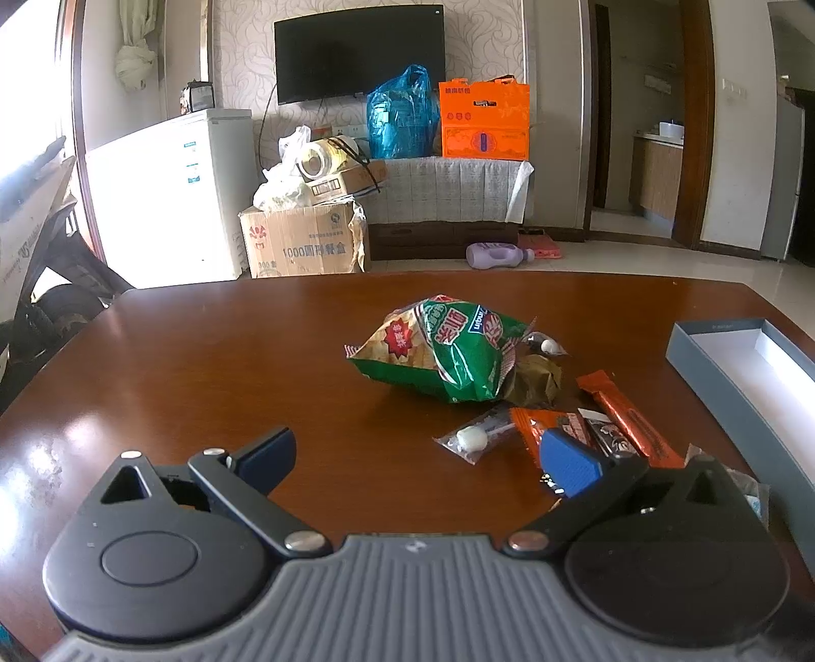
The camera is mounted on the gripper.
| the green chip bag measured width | 0.4 ft |
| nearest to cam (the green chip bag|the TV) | the green chip bag |
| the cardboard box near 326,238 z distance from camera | 4.6 ft |
